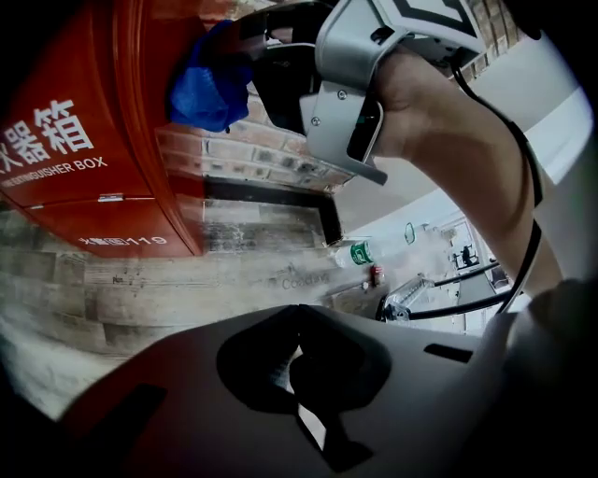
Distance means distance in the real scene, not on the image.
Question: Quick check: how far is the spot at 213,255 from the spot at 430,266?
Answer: It comes to 2.224 metres.

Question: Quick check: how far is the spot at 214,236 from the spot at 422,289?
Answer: It comes to 1.038 metres.

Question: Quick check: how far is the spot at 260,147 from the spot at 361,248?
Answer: It comes to 0.470 metres.

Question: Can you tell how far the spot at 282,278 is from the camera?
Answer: 0.480 metres, roughly.

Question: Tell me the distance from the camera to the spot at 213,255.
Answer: Looks like 0.393 metres.

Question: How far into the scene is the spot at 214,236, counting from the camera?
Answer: The depth is 0.411 metres.

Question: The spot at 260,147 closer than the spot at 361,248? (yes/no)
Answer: Yes.

